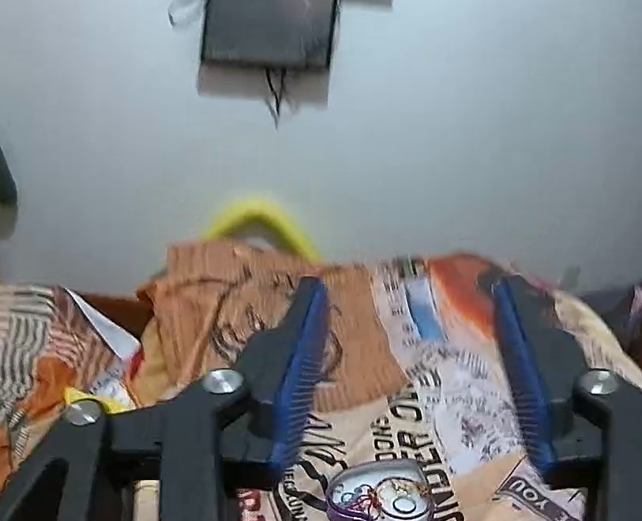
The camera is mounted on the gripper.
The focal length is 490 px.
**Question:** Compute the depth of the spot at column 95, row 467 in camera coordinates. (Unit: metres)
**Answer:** 0.071 metres

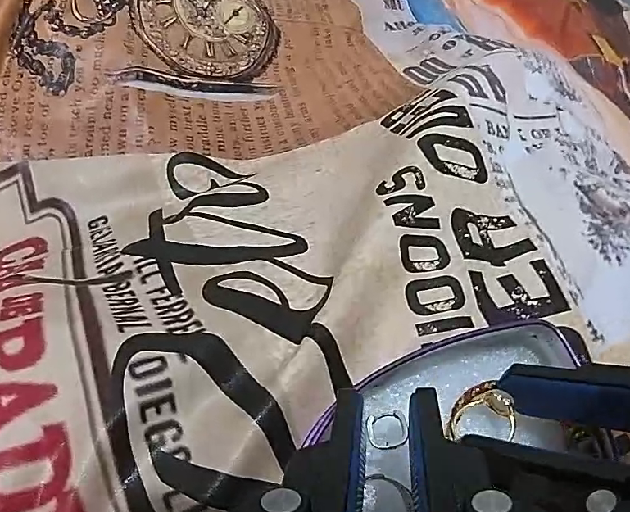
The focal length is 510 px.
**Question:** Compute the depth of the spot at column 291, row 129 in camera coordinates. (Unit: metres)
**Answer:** 0.342 metres

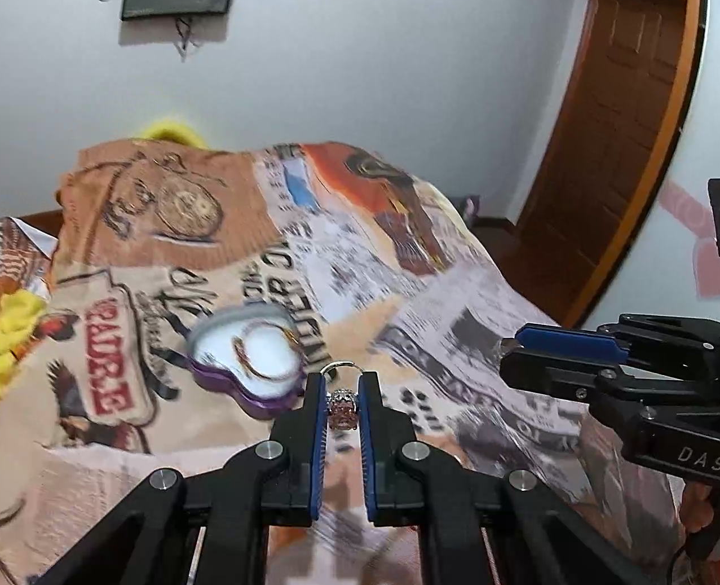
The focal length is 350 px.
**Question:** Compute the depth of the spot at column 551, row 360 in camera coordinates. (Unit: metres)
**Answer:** 0.128 metres

